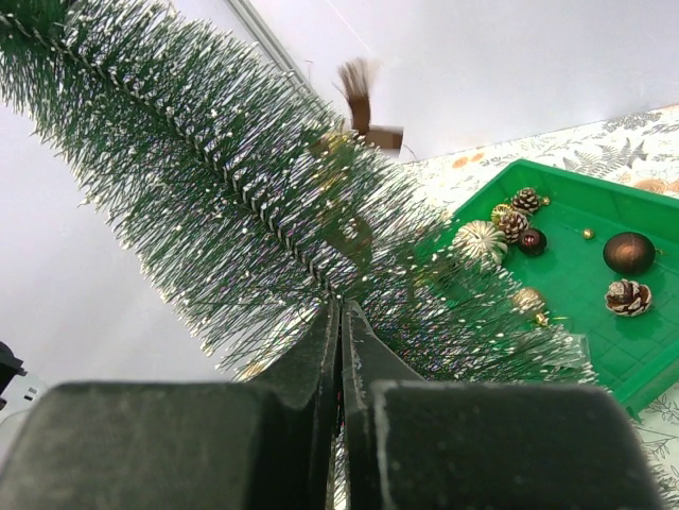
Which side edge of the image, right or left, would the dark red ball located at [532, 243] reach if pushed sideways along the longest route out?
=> left
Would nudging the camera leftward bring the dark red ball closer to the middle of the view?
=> no
